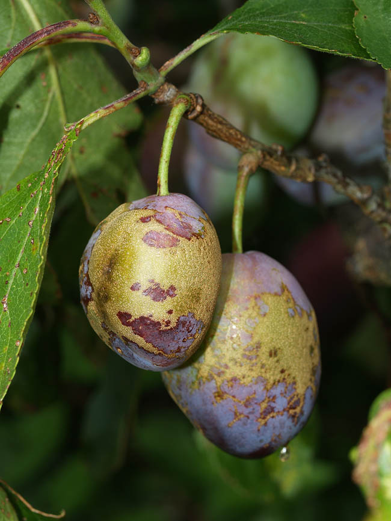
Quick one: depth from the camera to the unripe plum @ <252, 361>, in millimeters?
168
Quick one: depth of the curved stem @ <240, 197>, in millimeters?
177
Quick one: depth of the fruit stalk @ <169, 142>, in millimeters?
162
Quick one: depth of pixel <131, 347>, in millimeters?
157
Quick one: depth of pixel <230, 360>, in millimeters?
167
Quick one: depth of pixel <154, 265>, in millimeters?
152
